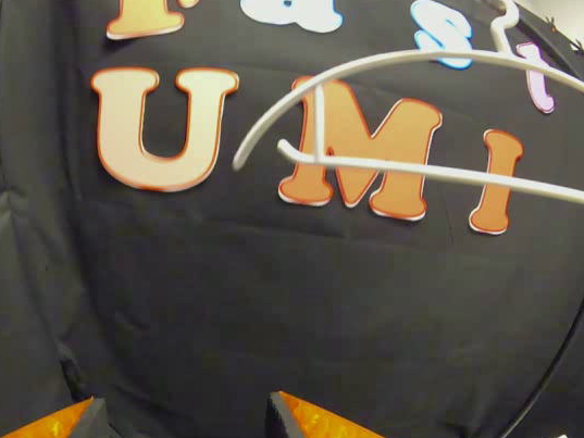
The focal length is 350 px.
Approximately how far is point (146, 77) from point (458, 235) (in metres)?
0.787

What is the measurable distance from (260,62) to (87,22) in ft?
1.404

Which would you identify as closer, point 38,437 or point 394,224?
point 38,437

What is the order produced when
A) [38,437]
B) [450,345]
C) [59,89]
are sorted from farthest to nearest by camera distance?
[450,345]
[59,89]
[38,437]

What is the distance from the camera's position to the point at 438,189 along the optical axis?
0.746 m

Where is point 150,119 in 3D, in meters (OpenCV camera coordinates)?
(-0.277, -0.243, 0.650)

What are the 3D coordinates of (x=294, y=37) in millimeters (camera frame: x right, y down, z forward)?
(38, -442, 664)

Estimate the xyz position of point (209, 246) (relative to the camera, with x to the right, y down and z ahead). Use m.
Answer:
(-0.178, 0.067, 0.737)

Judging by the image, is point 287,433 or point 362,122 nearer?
point 287,433

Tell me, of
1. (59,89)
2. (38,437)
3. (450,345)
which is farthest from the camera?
(450,345)

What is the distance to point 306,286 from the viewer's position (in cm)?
77.7

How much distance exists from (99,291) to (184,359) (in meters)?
0.303

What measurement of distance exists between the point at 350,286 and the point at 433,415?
1.951 ft

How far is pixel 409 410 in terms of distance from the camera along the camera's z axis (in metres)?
0.849

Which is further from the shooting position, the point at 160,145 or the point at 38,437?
the point at 160,145

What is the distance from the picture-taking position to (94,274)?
2.498ft

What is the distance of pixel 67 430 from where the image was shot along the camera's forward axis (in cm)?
8.6

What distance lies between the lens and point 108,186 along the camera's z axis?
2.270ft

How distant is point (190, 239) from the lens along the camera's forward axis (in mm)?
730

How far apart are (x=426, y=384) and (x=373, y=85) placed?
85.6 centimetres

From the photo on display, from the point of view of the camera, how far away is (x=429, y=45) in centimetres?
69.8

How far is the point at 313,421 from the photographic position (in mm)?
114

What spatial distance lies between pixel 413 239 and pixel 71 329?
0.945 metres
